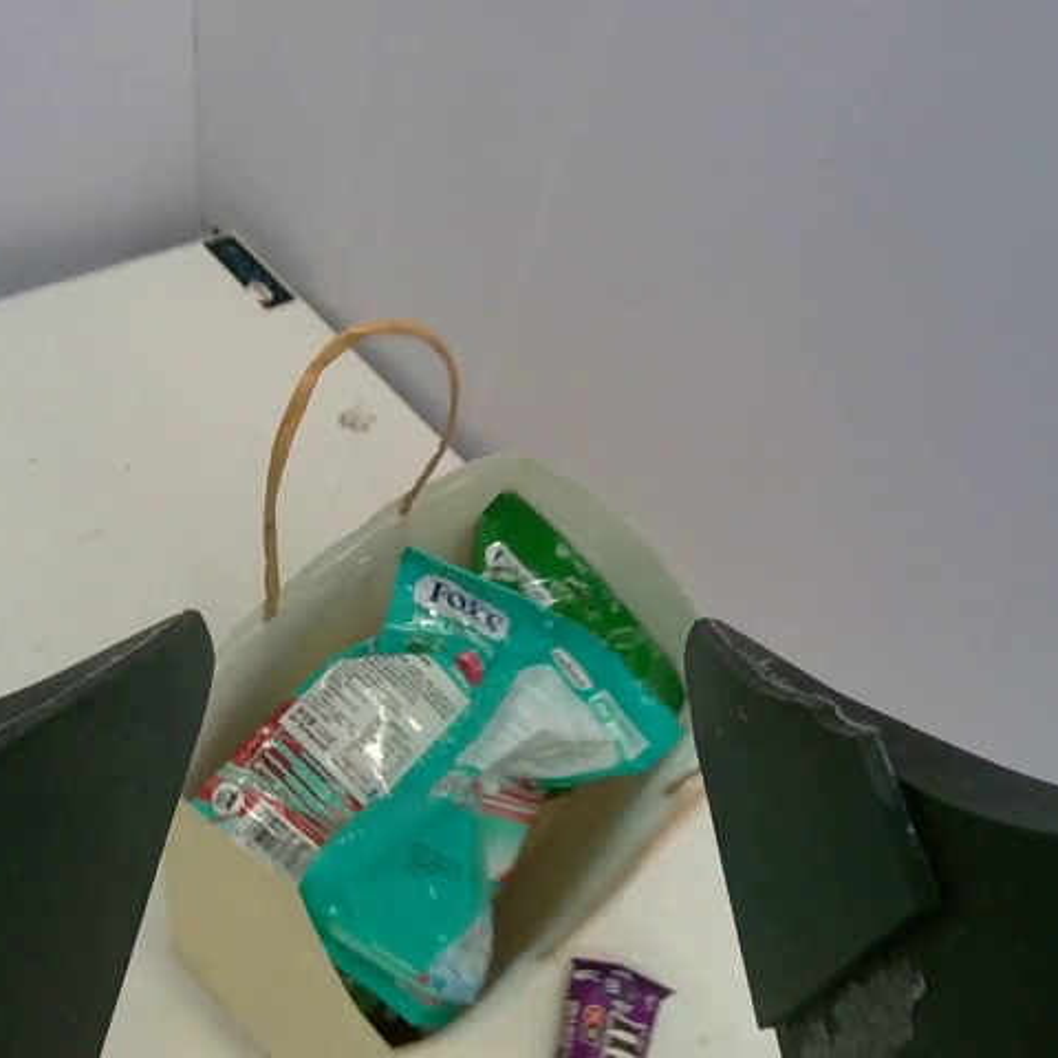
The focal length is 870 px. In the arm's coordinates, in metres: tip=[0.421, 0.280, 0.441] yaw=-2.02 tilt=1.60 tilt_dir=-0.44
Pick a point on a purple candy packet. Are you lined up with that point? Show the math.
Purple candy packet: at (611, 1001)
Where the gripper would land, going straight down: below the picture
Error right in the picture: about 0.175 m
Error up in the picture: about 0.037 m
Picture right, in the arm's axes = (cos(yaw), sin(yaw)) = (cos(-2.02), sin(-2.02)) = (-0.434, -0.901)
Picture up, in the arm's axes = (-sin(yaw), cos(yaw)) = (0.901, -0.434)
Move = error right * picture right + error up * picture up = 0.175 * (-0.434, -0.901) + 0.037 * (0.901, -0.434) = (-0.043, -0.174) m
New position = tip + move = (0.421, 0.280) + (-0.043, -0.174) = (0.378, 0.106) m
Distance to move = sqrt((-0.043)^2 + (-0.174)^2) = 0.179 m
Lined up (within 0.02 m)? 0.179 >= 0.02, so no
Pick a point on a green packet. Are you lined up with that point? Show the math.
Green packet: at (523, 552)
Where the gripper would land, going straight down: below the picture
Error right in the picture: about 0.066 m
Error up in the picture: about 0.176 m
Picture right, in the arm's axes = (cos(yaw), sin(yaw)) = (cos(-2.02), sin(-2.02)) = (-0.434, -0.901)
Picture up, in the arm's axes = (-sin(yaw), cos(yaw)) = (0.901, -0.434)
Move = error right * picture right + error up * picture up = 0.066 * (-0.434, -0.901) + 0.176 * (0.901, -0.434) = (0.130, -0.136) m
New position = tip + move = (0.421, 0.280) + (0.130, -0.136) = (0.551, 0.144) m
Distance to move = sqrt(0.130^2 + (-0.136)^2) = 0.188 m
Lined up (within 0.02 m)? 0.188 >= 0.02, so no
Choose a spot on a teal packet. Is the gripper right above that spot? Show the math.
Teal packet: at (397, 893)
Where the gripper would land, going straight down: below the picture
Error right in the picture: about 0.022 m
Error up in the picture: about 0.023 m
Picture right, in the arm's axes = (cos(yaw), sin(yaw)) = (cos(-2.02), sin(-2.02)) = (-0.434, -0.901)
Picture up, in the arm's axes = (-sin(yaw), cos(yaw)) = (0.901, -0.434)
Move = error right * picture right + error up * picture up = 0.022 * (-0.434, -0.901) + 0.023 * (0.901, -0.434) = (0.011, -0.030) m
New position = tip + move = (0.421, 0.280) + (0.011, -0.030) = (0.432, 0.250) m
Distance to move = sqrt(0.011^2 + (-0.030)^2) = 0.032 m
Lined up (within 0.02 m)? 0.032 >= 0.02, so no
